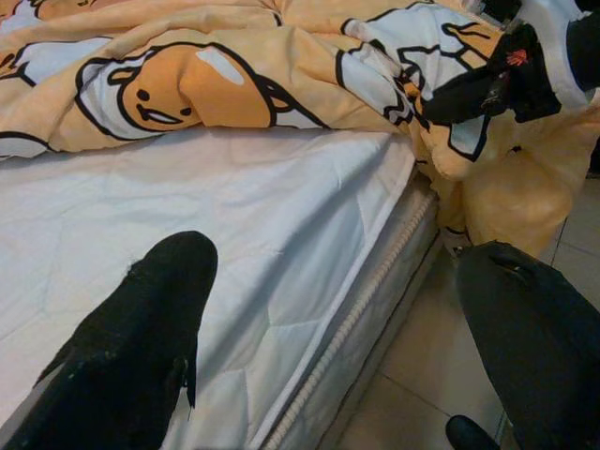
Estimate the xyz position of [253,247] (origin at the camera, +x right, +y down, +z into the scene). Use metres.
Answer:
(-0.038, 0.016, 0.294)

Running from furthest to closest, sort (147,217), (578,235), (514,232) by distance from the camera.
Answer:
1. (578,235)
2. (514,232)
3. (147,217)

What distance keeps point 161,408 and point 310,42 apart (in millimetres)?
332

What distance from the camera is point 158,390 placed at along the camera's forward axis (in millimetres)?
68

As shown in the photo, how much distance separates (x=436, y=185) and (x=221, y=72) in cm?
24.9

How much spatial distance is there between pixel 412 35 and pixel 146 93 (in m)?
0.247

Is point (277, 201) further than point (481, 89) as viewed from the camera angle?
Yes

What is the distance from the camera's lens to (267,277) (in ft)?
0.949

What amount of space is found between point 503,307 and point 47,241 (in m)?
0.336

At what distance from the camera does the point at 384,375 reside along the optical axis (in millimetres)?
823

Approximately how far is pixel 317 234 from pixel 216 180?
0.331 feet

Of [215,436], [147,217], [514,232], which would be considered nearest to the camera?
[215,436]

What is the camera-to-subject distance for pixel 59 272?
288mm

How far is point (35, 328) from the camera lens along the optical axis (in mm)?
263

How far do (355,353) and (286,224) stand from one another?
0.190 meters

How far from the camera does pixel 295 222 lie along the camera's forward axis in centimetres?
30.9

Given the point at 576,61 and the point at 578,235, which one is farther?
the point at 578,235

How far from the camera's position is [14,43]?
0.417 m

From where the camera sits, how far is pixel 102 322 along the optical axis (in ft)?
0.206

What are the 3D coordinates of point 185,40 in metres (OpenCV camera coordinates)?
(-0.103, -0.162, 0.329)

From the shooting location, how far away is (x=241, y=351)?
0.275m

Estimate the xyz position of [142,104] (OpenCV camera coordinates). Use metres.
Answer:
(-0.135, -0.103, 0.320)

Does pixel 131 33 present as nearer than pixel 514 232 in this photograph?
Yes
